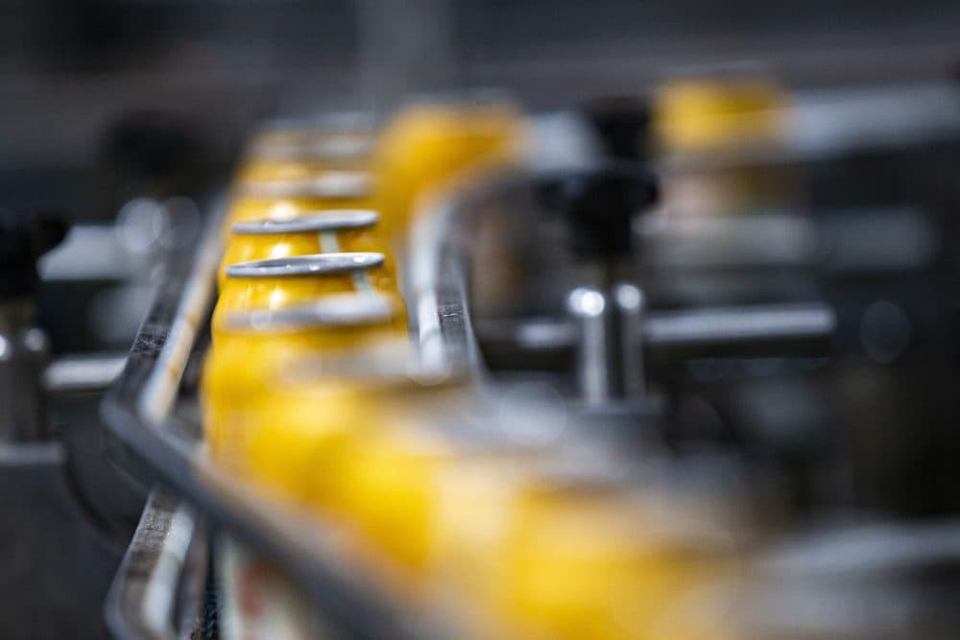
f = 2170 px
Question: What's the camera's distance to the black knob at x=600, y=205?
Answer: The depth is 100.1 cm.

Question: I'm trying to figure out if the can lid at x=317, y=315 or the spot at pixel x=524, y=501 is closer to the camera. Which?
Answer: I'd say the spot at pixel x=524, y=501.

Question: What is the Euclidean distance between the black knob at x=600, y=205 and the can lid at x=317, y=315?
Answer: Roughly 32.9 cm.

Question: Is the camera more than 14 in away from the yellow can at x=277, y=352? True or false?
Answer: true

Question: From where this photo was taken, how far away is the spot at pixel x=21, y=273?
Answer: The depth is 99.0 cm.

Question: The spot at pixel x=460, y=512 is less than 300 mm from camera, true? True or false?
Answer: false

